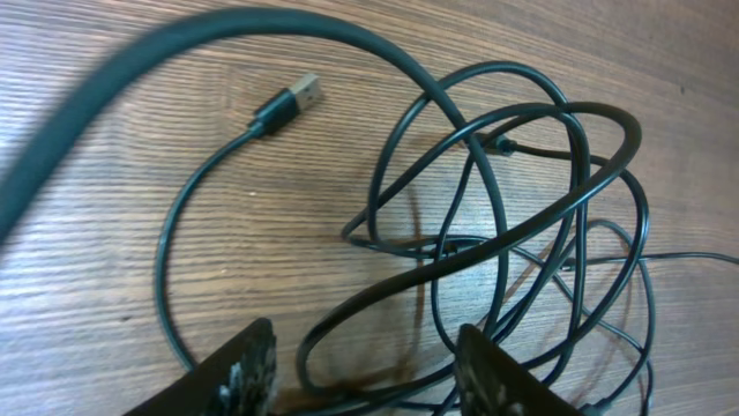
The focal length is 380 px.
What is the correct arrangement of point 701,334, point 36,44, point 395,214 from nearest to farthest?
point 36,44 → point 395,214 → point 701,334

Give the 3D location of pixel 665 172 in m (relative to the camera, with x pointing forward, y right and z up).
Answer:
(0.287, 0.229, 0.028)

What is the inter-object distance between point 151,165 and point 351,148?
3.24 inches

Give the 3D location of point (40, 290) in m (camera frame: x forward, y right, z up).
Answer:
(0.125, -0.111, -0.027)

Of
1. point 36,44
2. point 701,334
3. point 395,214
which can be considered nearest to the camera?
point 36,44

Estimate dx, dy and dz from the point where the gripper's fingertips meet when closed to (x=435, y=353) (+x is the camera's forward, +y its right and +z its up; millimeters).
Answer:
(97, 35, -40)

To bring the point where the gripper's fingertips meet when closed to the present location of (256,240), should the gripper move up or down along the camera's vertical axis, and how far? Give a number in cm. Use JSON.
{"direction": "up", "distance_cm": 2.1}

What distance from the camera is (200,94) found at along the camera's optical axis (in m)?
0.148

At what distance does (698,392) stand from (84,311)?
416mm

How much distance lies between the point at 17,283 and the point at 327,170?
0.116 metres

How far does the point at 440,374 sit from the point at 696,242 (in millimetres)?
267

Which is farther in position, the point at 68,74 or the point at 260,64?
the point at 260,64

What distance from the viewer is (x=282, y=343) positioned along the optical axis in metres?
0.159

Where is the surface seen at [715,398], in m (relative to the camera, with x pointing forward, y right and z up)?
(0.310, 0.287, -0.157)

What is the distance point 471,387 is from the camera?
81mm

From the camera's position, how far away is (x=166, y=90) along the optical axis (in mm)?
143

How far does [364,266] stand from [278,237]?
0.139 ft

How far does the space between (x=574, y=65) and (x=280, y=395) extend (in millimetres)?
260

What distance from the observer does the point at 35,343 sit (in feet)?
0.406

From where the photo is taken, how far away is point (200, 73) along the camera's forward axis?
0.148 m

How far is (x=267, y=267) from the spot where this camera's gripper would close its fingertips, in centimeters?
7.5

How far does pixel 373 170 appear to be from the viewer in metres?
0.180

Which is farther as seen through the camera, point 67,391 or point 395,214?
point 395,214

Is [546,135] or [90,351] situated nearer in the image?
[90,351]

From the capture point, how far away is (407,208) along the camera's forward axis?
18.7 centimetres

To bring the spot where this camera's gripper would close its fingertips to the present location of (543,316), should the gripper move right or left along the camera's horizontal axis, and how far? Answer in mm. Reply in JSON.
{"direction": "right", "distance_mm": 106}

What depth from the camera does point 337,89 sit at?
0.173m
